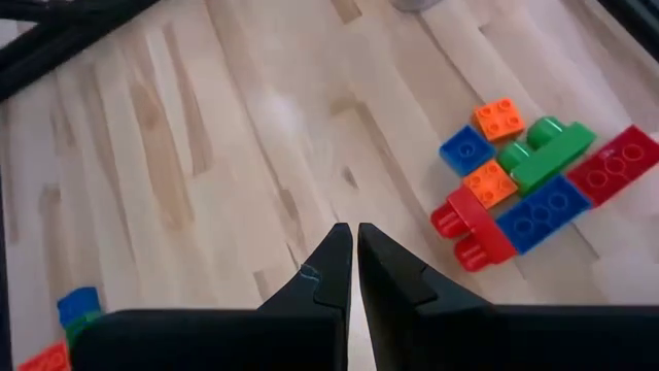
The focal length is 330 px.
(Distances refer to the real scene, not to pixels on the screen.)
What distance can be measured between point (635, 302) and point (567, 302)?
4.3 cm

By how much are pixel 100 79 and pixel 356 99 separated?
0.373 meters

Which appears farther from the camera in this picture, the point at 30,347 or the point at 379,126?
the point at 30,347

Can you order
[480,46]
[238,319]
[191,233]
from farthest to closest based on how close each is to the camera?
[191,233] > [480,46] > [238,319]

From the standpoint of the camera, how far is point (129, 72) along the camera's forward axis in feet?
1.485

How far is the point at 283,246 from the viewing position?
33.0cm

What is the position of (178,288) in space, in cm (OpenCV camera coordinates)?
(-15.7, 11.1, 35.1)

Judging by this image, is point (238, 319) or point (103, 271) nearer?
point (238, 319)

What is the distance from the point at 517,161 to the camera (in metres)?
0.265

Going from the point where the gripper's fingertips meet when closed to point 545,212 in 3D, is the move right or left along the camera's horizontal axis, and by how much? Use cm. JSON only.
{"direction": "right", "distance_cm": 15.6}

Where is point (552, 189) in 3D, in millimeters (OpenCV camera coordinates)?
(174, 5, 257)

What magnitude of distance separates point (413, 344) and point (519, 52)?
0.338 meters

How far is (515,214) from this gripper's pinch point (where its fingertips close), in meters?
0.203

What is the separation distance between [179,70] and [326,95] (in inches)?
8.16

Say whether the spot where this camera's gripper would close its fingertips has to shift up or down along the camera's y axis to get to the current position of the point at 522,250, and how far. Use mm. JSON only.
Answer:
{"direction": "down", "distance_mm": 33}

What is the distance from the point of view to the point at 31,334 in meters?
0.388

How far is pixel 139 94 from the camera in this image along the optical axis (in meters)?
0.436

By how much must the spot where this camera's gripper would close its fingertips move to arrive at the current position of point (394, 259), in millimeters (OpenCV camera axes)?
(5, -1, -31)

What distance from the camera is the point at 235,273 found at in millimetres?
337

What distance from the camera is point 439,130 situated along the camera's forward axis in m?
0.316

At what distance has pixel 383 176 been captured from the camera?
32.0 centimetres

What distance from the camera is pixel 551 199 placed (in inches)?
10.06

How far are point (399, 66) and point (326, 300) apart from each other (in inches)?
12.77

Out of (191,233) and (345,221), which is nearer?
(345,221)

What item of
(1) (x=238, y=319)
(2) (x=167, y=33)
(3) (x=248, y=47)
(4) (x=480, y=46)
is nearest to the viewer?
(1) (x=238, y=319)

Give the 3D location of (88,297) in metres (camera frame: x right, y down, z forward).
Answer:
(-0.263, 0.126, 0.363)

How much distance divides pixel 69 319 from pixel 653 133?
1.884 feet
